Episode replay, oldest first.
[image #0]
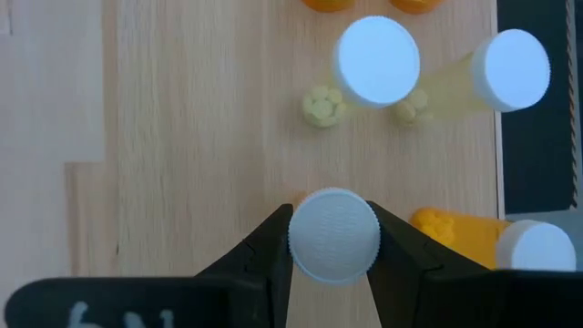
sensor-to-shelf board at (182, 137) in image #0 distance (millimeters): 134
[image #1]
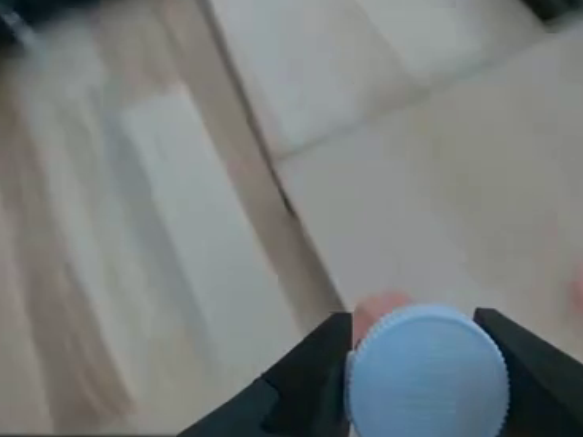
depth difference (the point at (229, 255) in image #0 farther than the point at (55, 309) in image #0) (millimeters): 31
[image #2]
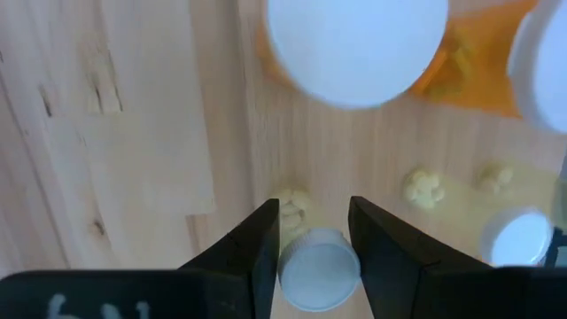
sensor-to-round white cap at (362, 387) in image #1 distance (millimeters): 79
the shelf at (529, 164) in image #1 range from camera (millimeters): 220
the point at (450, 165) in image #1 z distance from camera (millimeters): 227
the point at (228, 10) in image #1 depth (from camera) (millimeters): 349
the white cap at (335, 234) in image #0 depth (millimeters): 83
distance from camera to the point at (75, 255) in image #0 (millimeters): 163
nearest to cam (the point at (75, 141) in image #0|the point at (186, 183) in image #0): point at (186, 183) in image #0
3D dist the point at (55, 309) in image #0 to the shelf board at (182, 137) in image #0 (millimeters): 105
